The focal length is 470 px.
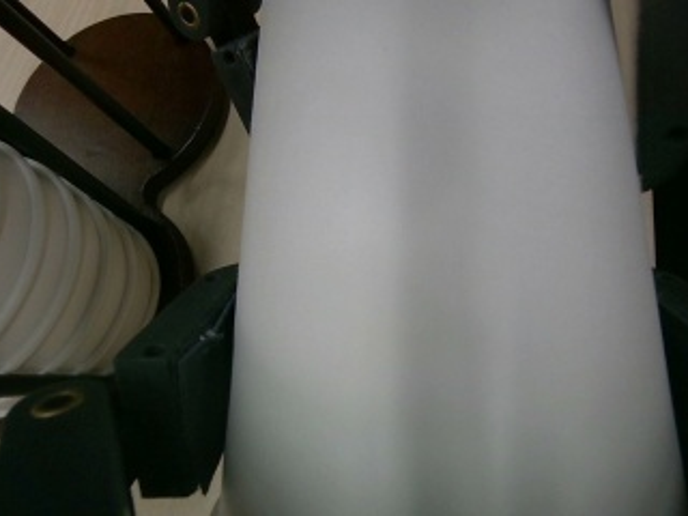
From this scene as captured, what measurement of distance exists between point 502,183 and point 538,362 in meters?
0.024

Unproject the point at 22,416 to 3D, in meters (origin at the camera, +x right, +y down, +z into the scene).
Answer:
(-0.040, 0.020, 0.062)

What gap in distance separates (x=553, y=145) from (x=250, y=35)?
0.067 meters

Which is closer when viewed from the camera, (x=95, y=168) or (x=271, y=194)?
(x=271, y=194)

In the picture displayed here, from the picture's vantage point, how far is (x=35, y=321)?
0.146 m

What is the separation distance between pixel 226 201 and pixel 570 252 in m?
0.180

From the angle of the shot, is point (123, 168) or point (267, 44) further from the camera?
point (123, 168)

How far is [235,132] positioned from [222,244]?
0.190 ft

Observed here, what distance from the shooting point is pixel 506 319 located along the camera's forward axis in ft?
0.197

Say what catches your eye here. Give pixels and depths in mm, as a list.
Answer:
- rack bars (93,181): 175 mm

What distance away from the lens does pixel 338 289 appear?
64 millimetres

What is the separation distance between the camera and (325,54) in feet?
0.228

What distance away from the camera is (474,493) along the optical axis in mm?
57

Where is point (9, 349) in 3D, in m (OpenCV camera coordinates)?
(-0.096, 0.027, 0.144)

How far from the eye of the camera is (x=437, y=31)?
65 mm

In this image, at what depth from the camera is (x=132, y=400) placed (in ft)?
0.220

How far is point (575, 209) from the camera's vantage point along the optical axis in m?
0.062
